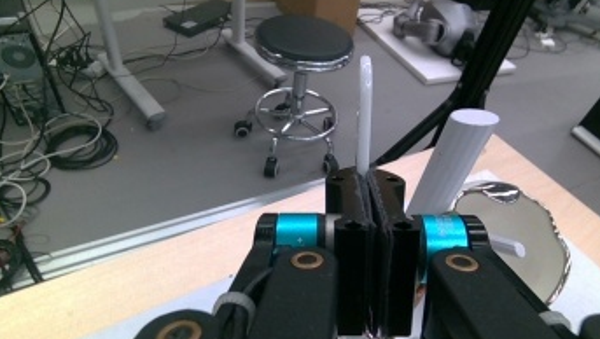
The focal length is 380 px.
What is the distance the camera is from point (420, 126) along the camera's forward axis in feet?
4.625

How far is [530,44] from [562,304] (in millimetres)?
2748

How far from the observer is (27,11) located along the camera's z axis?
4.476 ft

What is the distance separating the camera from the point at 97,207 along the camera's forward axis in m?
1.228

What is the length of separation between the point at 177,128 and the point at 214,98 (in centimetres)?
24.5

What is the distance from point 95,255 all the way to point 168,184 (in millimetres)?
322

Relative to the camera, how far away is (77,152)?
1.364m

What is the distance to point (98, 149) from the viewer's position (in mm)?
1382

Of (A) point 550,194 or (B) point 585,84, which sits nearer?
(A) point 550,194

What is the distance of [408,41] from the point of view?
232.8 centimetres

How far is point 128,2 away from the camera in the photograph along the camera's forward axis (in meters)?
1.841

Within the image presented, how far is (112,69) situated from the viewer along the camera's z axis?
5.389ft

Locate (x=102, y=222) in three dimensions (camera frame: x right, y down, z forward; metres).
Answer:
(-0.600, 0.164, 1.191)

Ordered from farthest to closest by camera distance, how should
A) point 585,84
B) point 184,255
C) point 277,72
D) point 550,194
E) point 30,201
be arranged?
point 585,84, point 277,72, point 30,201, point 550,194, point 184,255

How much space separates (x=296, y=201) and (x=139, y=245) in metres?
0.820

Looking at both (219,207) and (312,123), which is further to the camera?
(312,123)

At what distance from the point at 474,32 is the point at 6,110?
7.371 feet

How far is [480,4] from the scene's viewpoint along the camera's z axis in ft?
9.420

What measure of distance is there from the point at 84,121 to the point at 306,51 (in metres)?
0.883

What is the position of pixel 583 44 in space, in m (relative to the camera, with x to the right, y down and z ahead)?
(2.115, -0.935, 2.708)

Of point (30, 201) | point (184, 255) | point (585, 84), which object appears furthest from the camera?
point (585, 84)

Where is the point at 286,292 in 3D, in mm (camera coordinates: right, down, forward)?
(-2, 21, 63)

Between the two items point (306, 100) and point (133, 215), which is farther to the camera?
point (306, 100)
